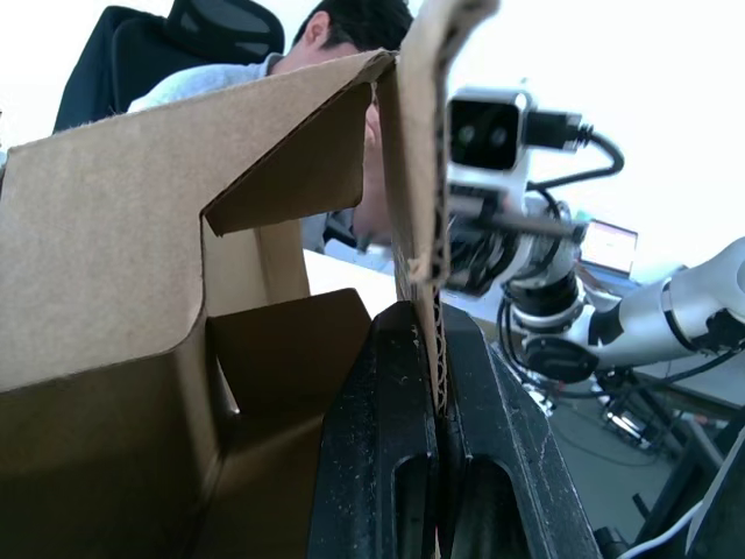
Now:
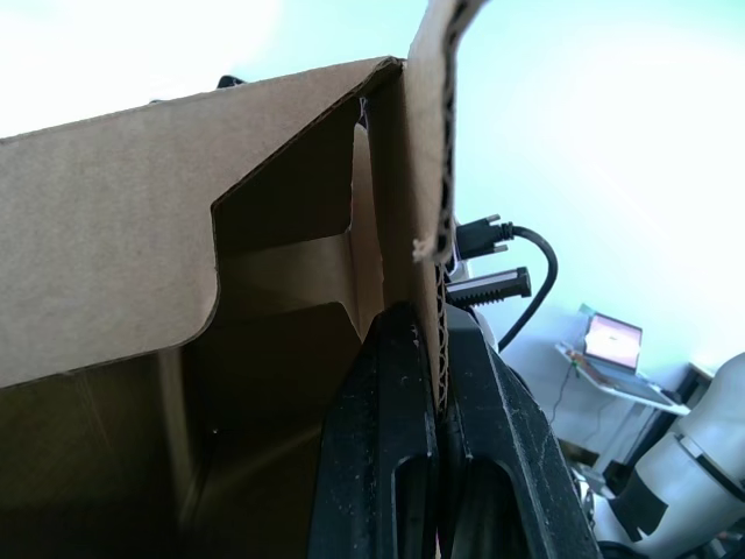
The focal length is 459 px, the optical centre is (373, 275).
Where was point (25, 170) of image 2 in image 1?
moved
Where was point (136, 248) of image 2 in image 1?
moved
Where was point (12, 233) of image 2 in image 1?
moved
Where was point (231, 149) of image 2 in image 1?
moved
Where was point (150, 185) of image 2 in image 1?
moved
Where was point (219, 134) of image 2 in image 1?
moved
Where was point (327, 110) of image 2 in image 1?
on the gripper
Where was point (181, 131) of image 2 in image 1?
moved
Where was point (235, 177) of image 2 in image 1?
on the gripper
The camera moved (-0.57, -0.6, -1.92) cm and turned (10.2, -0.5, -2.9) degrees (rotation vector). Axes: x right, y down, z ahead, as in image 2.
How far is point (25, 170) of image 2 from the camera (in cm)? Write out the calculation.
Same point in image 1: it moved, so can't triangulate
Depth ≈ 6.4 cm
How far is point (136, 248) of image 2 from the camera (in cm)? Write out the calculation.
Same point in image 1: it moved, so can't triangulate
Depth ≈ 6.4 cm
